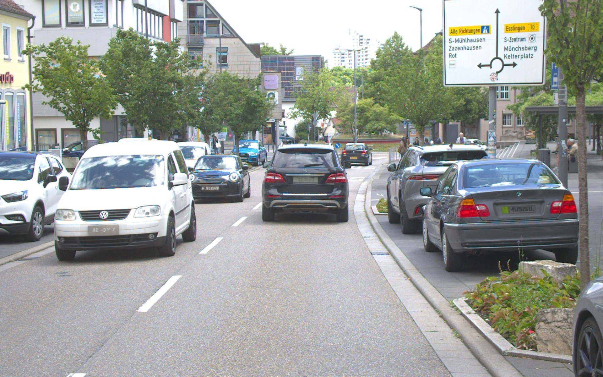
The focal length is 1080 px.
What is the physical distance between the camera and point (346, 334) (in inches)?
375

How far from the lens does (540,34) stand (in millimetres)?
22993

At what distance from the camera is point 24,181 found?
19.8m

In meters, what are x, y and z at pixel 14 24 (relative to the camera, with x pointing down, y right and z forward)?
(-7.36, -13.13, 49.58)

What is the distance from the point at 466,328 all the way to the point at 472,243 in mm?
3594

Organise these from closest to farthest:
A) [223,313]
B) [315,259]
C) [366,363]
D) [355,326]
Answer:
[366,363] < [355,326] < [223,313] < [315,259]

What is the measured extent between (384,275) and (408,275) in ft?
1.14

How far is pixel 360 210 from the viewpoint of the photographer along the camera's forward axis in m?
27.8

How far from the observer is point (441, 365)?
325 inches

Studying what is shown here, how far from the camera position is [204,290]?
12297 mm

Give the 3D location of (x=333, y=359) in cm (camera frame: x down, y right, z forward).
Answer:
(135, 27, 839)

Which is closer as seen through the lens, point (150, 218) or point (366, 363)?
point (366, 363)

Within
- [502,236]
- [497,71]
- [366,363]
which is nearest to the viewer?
[366,363]

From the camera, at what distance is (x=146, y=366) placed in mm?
8068

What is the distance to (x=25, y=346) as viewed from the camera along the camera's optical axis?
8.96 metres

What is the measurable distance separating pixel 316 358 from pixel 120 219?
8.12 m

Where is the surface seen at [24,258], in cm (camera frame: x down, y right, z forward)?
(115, -434, 1701)

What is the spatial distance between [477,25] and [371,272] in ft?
36.6

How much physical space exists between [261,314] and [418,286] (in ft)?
9.49

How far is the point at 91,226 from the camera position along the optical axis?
1605cm

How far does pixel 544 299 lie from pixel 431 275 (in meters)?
4.06

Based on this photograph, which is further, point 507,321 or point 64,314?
point 64,314

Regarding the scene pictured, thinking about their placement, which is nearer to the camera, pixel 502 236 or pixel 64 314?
pixel 64 314
